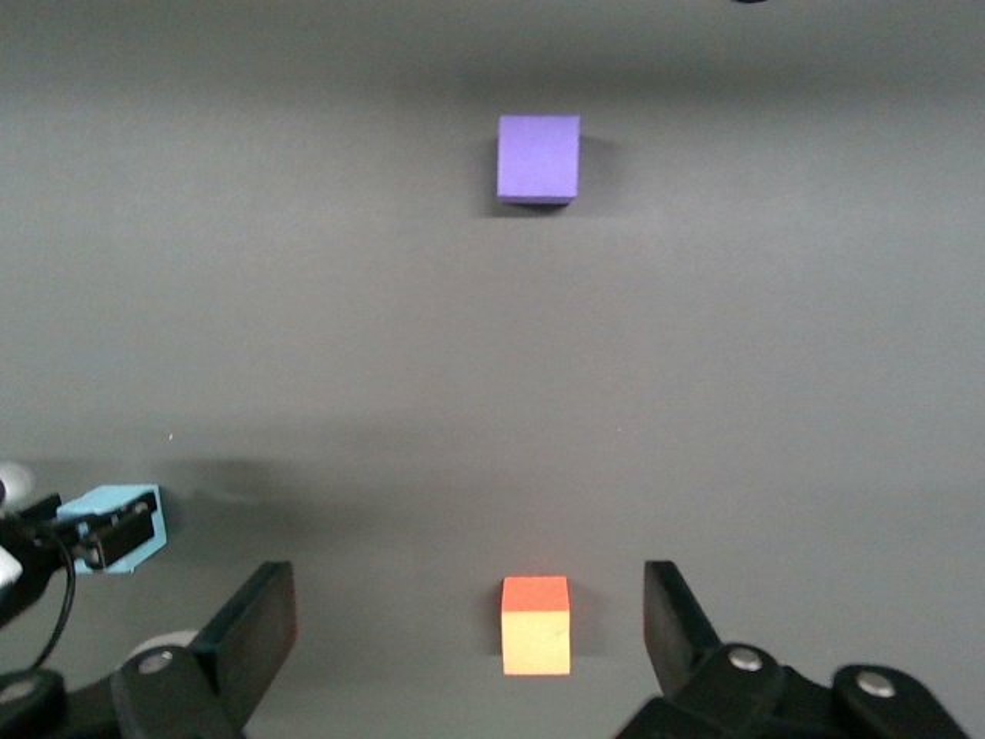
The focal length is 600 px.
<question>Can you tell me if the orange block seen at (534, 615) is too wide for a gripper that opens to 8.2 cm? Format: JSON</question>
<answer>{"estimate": false}</answer>
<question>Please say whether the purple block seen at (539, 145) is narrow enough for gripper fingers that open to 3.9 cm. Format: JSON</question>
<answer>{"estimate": false}</answer>
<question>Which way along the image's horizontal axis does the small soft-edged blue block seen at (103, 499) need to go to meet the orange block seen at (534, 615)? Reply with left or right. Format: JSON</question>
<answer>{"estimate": "right"}</answer>
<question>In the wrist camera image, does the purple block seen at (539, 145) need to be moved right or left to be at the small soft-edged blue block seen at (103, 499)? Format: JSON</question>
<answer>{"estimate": "left"}</answer>
